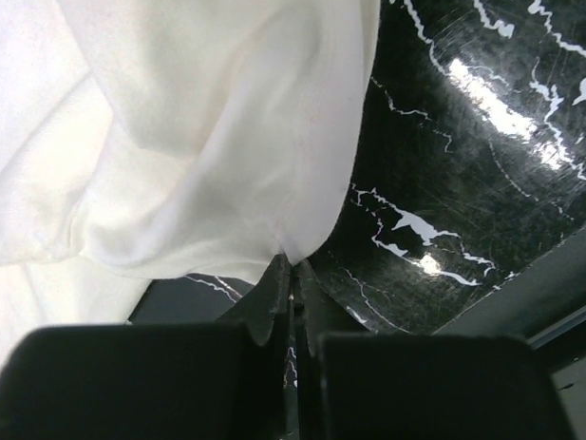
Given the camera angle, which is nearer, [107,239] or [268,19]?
[268,19]

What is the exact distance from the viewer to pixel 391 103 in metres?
0.12

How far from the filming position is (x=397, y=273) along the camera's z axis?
0.474 ft

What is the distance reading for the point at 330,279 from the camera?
0.15 metres

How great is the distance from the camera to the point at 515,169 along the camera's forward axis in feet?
0.39

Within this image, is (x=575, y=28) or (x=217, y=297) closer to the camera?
(x=575, y=28)

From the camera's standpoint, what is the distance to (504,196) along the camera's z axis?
12.3cm

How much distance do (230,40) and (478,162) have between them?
8.7 centimetres

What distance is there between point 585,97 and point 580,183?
0.03m

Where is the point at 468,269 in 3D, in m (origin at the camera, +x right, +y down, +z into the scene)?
(0.066, 0.019, 0.137)

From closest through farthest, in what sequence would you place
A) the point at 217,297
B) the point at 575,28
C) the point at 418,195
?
the point at 575,28
the point at 418,195
the point at 217,297

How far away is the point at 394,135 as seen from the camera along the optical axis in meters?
0.12

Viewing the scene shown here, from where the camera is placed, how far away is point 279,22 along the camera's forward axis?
10.4cm

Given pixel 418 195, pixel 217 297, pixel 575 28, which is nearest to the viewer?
pixel 575 28

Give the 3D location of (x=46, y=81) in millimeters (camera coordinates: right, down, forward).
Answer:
(-94, -53, 142)

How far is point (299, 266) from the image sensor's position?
0.13 meters

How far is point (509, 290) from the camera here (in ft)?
0.45

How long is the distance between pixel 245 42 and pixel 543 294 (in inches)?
5.33

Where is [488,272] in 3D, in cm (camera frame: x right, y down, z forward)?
(7.3, 1.9, 13.5)

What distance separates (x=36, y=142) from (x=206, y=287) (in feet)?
0.29

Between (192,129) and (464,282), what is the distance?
0.370 ft

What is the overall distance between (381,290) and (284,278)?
0.05 metres
